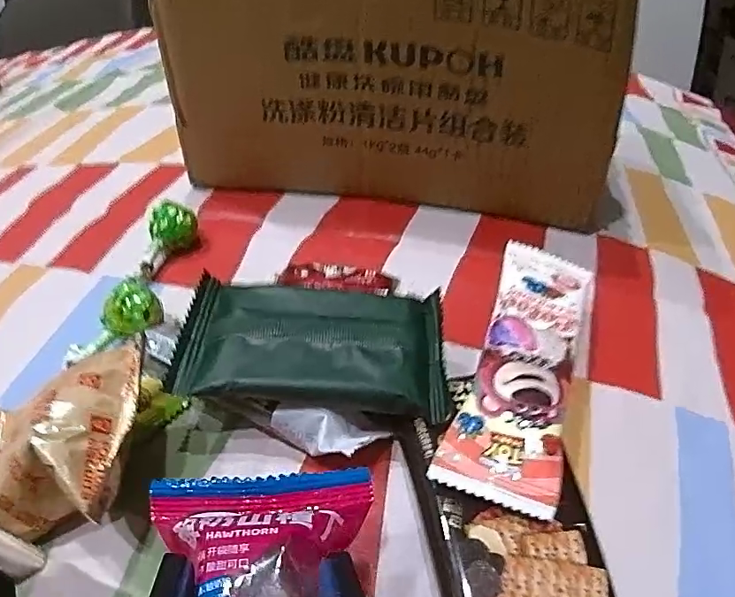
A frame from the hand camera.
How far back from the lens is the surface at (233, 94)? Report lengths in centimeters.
~26.8 centimeters
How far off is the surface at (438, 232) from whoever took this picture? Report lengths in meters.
~0.285 meters
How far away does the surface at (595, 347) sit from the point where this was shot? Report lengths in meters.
~0.227 meters
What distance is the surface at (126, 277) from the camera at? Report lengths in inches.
~10.0 inches
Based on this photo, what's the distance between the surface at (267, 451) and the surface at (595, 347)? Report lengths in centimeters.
~14.8 centimeters
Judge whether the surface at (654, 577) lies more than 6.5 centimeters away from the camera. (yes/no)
yes
